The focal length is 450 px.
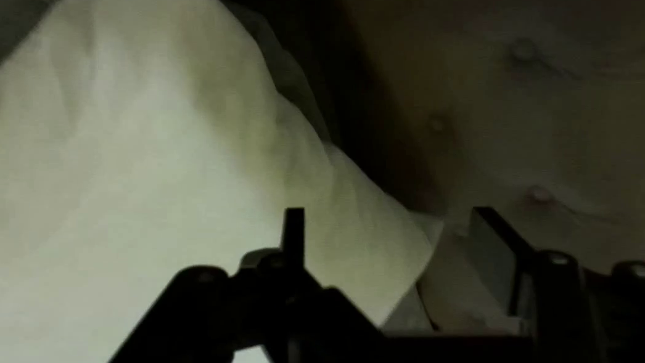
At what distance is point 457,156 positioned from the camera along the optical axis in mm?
513

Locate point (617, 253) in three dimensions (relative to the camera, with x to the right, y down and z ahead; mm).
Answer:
(327, 80, 515)

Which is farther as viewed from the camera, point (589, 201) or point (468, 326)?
point (468, 326)

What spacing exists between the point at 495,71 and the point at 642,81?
135 mm

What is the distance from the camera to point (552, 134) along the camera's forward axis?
45.9 cm

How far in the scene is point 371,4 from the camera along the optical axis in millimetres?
426

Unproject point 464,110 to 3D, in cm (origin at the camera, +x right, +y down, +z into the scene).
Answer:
(14.4, -7.2, 46.5)

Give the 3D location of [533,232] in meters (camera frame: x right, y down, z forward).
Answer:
(0.253, 0.061, 0.552)

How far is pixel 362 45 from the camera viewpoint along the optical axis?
45.5 centimetres

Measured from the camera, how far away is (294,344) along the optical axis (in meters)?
0.10

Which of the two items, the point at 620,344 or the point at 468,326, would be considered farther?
the point at 468,326

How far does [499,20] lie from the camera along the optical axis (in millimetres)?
394

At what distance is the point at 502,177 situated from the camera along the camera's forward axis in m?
0.53

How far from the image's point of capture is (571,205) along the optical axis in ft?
1.65

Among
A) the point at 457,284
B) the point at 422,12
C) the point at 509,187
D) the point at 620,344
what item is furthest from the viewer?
the point at 457,284

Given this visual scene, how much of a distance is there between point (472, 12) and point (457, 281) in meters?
0.42

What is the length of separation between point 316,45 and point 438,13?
13.1cm

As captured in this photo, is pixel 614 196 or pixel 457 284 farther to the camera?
pixel 457 284

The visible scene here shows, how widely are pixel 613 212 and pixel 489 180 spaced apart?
127mm

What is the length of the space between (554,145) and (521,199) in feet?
0.30

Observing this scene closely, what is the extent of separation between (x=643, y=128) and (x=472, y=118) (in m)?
0.16

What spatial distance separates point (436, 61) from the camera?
1.432 feet

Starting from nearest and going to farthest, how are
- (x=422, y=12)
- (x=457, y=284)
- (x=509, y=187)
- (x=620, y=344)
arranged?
(x=620, y=344)
(x=422, y=12)
(x=509, y=187)
(x=457, y=284)
